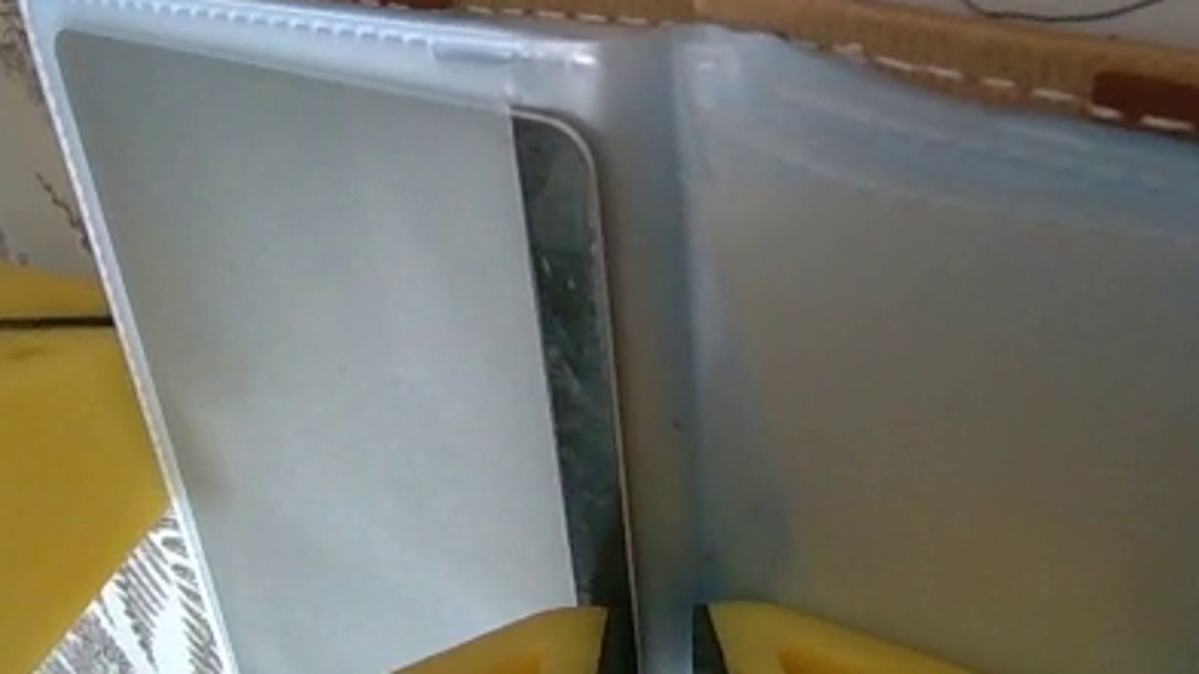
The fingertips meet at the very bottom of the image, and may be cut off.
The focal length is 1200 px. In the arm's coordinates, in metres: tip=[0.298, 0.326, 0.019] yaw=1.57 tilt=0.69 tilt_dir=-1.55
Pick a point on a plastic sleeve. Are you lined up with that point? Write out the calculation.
Plastic sleeve: pixel (318, 327)
Spot straight below the gripper: (661, 657)
Gap right in the image ≈ -0.036 m
Gap up in the image ≈ 0.018 m
Image right, in the arm's axes = (cos(yaw), sin(yaw)) = (cos(1.57), sin(1.57)) = (0.001, 1.000)
Image up, in the arm's axes = (-sin(yaw), cos(yaw)) = (-1.000, 0.001)
Move = gap right * image right + gap up * image up = -0.036 * (0.001, 1.000) + 0.018 * (-1.000, 0.001) = (-0.018, -0.036) m
Target = tip + move = (0.298, 0.326) + (-0.018, -0.036) = (0.280, 0.290) m
Distance to move = sqrt((-0.018)^2 + (-0.036)^2) = 0.040 m
Lined up (within 0.02 m)? 0.040 >= 0.02, so no
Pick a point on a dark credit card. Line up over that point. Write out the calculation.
Dark credit card: pixel (562, 358)
Spot straight below the gripper: (661, 657)
Gap right in the image ≈ -0.007 m
Gap up in the image ≈ 0.026 m
Image right, in the arm's axes = (cos(yaw), sin(yaw)) = (cos(1.57), sin(1.57)) = (0.001, 1.000)
Image up, in the arm's axes = (-sin(yaw), cos(yaw)) = (-1.000, 0.001)
Move = gap right * image right + gap up * image up = -0.007 * (0.001, 1.000) + 0.026 * (-1.000, 0.001) = (-0.026, -0.007) m
Target = tip + move = (0.298, 0.326) + (-0.026, -0.007) = (0.272, 0.319) m
Distance to move = sqrt((-0.026)^2 + (-0.007)^2) = 0.027 m
Already lined up (within 0.02 m)? 0.027 >= 0.02, so no
